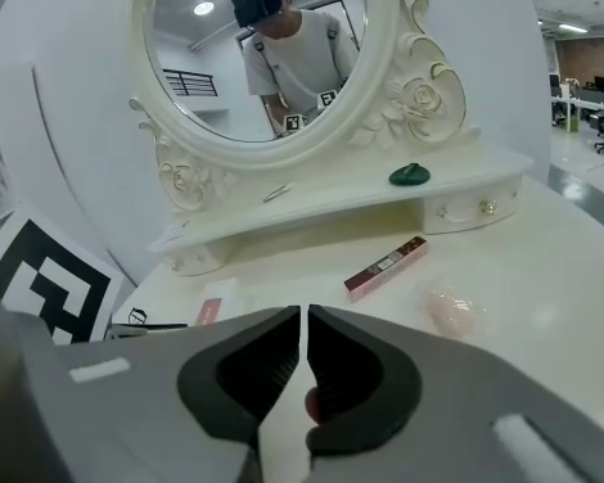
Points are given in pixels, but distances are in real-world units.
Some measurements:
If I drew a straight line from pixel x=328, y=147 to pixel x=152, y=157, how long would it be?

Looks like 47.6cm.

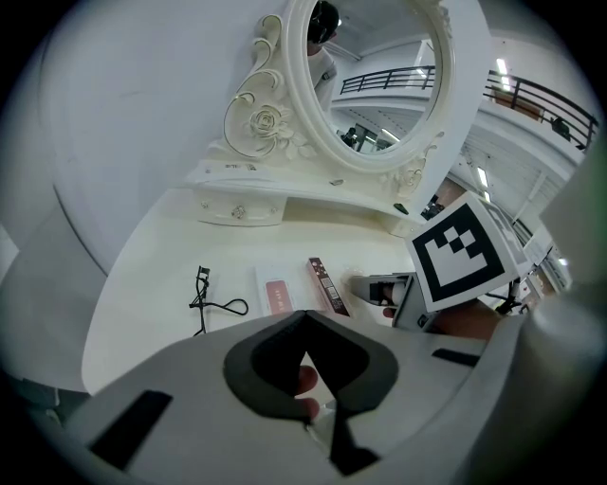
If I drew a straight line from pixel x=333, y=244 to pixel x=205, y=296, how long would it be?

Looks like 25.7cm.

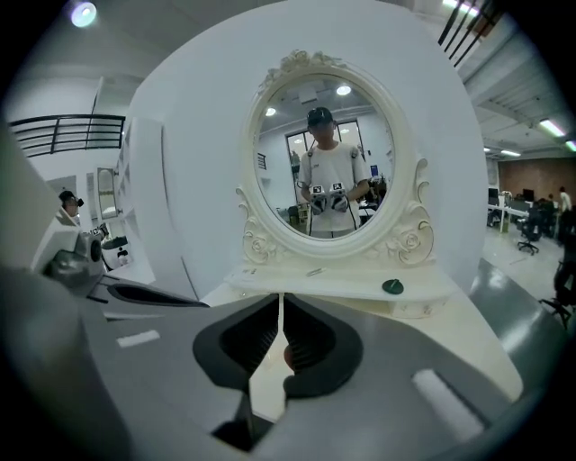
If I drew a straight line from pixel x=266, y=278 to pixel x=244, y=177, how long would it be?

Looks like 36.5cm.

